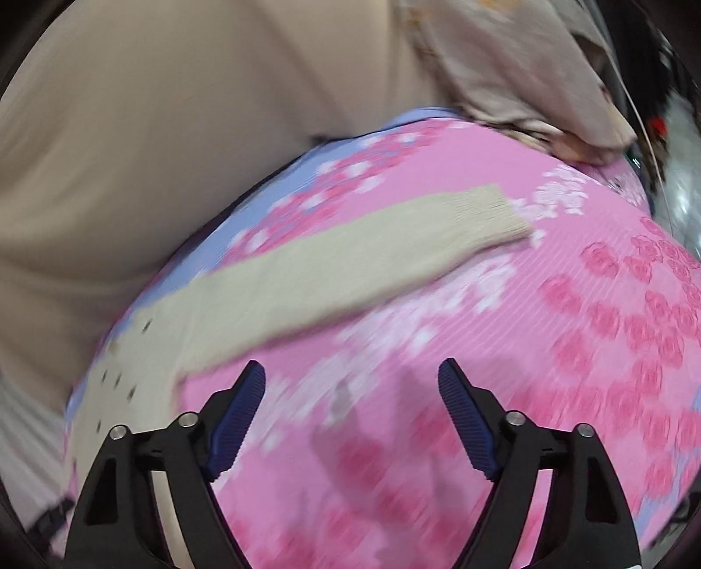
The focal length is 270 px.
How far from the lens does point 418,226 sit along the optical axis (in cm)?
28.3

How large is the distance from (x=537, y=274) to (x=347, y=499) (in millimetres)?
238

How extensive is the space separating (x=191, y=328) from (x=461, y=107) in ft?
2.02

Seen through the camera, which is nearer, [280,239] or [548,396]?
[548,396]

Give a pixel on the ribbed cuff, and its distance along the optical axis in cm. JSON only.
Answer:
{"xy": [491, 215], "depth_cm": 25.3}

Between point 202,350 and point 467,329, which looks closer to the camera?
point 467,329

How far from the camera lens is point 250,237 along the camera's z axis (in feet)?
1.34

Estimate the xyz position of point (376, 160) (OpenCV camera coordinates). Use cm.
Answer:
(4.0, -21.4, 39.6)

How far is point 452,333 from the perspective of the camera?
20.3cm

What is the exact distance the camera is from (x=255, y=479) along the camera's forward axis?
18.8cm

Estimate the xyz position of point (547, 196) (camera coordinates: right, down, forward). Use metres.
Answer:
(0.225, -0.113, 0.236)

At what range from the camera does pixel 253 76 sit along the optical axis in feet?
1.10

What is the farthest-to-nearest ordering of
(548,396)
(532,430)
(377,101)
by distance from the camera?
(377,101), (548,396), (532,430)

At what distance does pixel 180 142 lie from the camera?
0.36 metres

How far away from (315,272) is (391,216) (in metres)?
0.11

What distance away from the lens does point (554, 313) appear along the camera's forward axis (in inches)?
6.80

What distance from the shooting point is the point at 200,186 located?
17.61 inches

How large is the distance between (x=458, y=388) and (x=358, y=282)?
0.19 m
